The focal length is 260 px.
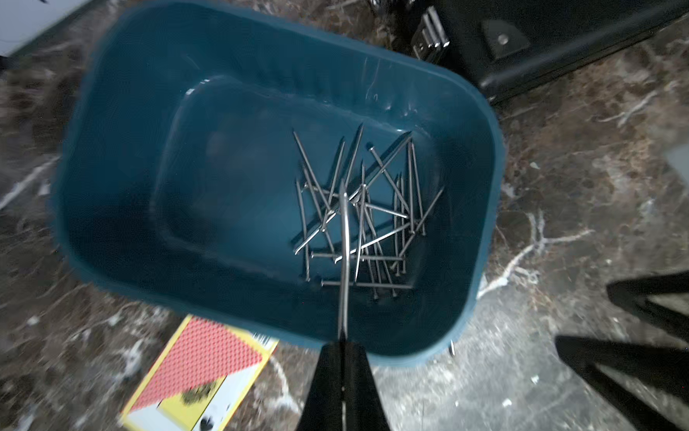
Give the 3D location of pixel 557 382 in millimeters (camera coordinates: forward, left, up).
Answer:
(212, -172, -126)

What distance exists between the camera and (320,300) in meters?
0.193

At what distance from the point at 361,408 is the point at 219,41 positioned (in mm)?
211

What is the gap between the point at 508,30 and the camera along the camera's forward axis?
155 millimetres

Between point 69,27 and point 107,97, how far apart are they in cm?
13.7

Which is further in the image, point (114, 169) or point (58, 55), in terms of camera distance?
point (58, 55)

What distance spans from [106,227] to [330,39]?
0.176 meters

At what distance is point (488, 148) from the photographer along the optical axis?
155 millimetres

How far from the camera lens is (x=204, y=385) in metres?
0.188

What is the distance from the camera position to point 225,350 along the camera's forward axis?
0.189 metres

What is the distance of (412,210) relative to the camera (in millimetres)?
208

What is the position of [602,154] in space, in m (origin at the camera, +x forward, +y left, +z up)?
(0.221, -0.222, 0.049)

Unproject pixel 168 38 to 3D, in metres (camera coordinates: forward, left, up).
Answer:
(0.167, 0.114, 0.107)

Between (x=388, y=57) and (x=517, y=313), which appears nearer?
(x=388, y=57)

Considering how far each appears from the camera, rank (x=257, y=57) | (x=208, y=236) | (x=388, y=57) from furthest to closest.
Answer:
(x=208, y=236), (x=257, y=57), (x=388, y=57)

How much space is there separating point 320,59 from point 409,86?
6.1 centimetres

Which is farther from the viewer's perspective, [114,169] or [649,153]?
[649,153]

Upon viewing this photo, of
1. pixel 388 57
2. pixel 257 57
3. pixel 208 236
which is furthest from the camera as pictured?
pixel 208 236

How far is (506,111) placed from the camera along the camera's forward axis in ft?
0.724

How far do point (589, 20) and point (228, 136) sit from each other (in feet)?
0.854

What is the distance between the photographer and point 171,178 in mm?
206

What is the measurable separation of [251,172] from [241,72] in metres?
0.073

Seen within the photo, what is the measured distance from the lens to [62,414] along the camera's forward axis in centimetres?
20.3
